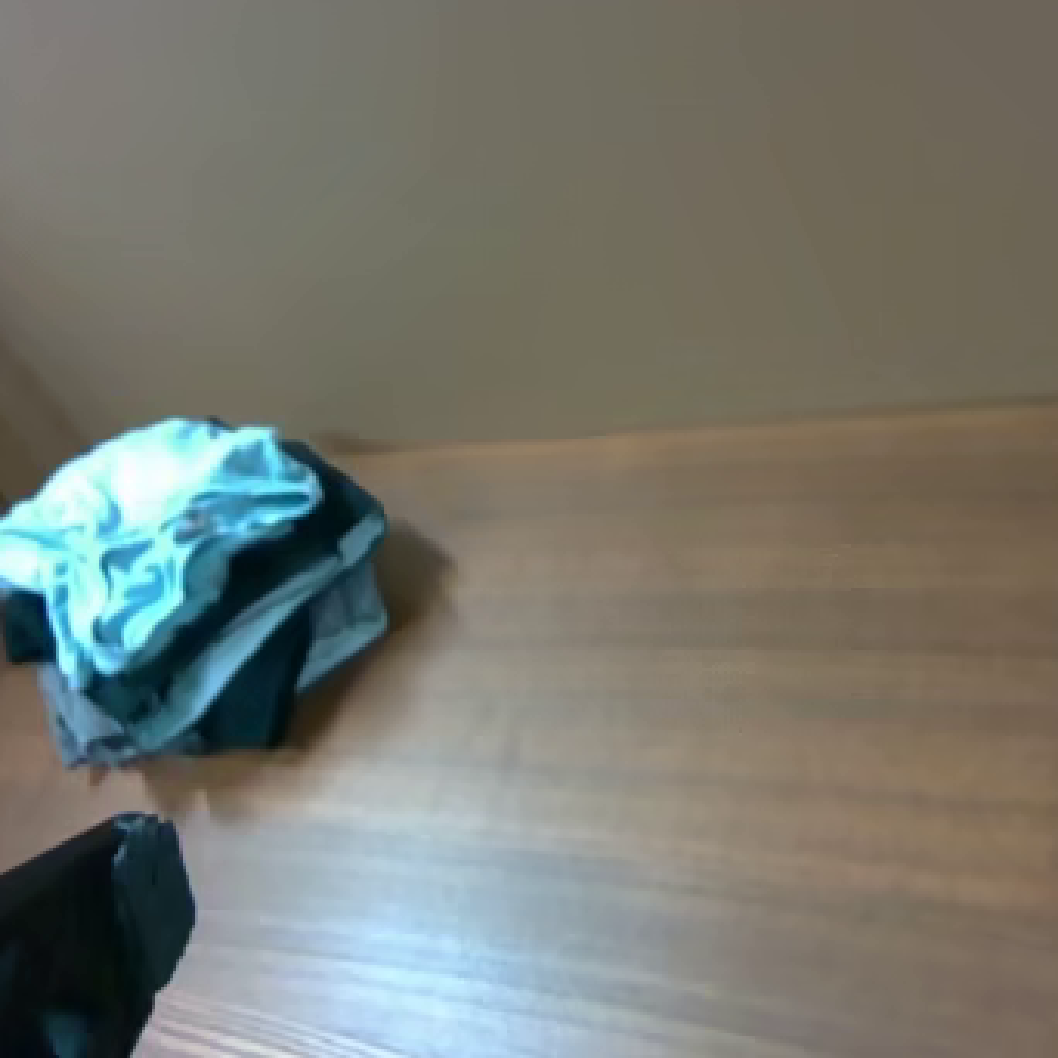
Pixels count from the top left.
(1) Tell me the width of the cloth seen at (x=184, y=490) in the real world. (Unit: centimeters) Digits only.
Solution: 19.6
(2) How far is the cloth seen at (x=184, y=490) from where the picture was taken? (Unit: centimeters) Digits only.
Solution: 70.5
